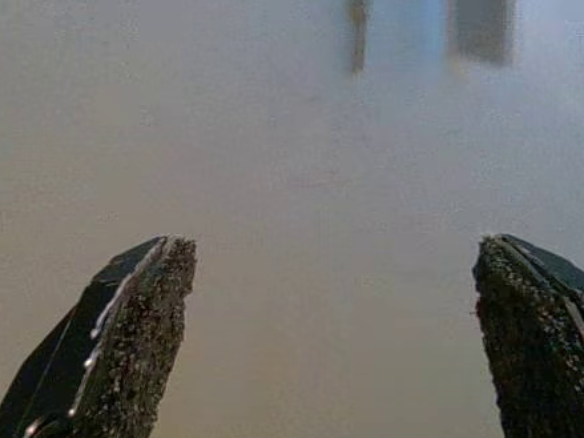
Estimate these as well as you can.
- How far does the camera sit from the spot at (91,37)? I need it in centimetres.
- 34.3 centimetres
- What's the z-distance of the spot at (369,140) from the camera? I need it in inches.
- 14.6 inches
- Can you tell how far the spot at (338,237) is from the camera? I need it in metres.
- 0.414 metres
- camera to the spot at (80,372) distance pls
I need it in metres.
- 0.072 metres
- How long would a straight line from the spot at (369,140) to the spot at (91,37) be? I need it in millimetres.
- 195 millimetres
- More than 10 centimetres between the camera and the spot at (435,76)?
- yes
